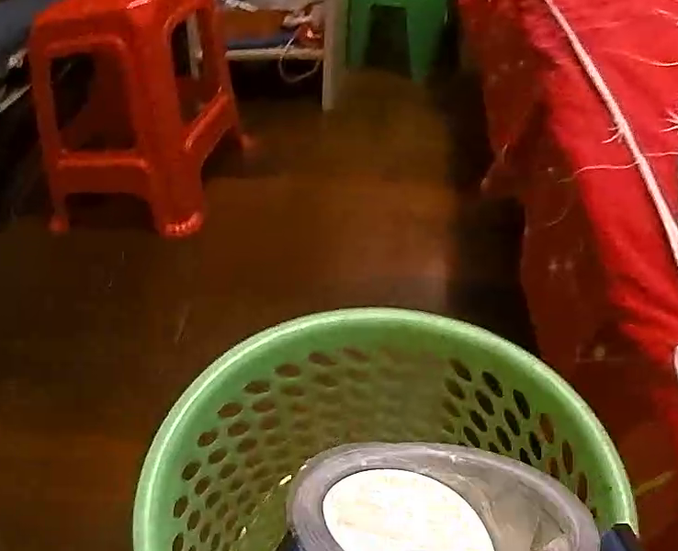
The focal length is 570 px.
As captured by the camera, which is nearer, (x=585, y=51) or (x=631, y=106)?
(x=631, y=106)

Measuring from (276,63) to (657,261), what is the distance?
4.217ft

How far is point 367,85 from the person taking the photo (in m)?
1.524

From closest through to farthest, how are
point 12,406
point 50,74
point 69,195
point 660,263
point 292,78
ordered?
point 660,263 → point 12,406 → point 50,74 → point 69,195 → point 292,78

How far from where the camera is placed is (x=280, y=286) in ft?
3.164

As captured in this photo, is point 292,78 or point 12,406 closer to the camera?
point 12,406

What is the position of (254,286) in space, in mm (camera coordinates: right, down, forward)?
(-144, 15, 967)

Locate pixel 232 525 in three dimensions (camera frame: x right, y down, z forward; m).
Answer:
(-0.079, 0.168, 0.363)

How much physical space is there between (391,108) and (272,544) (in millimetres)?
1211

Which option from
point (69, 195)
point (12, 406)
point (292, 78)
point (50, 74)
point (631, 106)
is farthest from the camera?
point (292, 78)

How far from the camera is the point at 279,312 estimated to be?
92.0 centimetres

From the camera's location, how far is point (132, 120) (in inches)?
36.90

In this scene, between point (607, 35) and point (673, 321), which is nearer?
point (673, 321)

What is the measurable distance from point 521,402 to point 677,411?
4.24 inches

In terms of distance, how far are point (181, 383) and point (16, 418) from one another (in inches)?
11.47

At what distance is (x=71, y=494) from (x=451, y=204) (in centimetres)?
86.9

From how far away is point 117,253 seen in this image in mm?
1040

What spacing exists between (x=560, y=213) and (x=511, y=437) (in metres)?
0.247

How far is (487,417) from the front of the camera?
362mm

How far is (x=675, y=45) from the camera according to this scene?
0.538m

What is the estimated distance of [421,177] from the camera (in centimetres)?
120.3

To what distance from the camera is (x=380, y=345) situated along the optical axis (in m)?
0.361

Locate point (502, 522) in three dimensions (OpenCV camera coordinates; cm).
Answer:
(3.6, 5.5, 11.3)
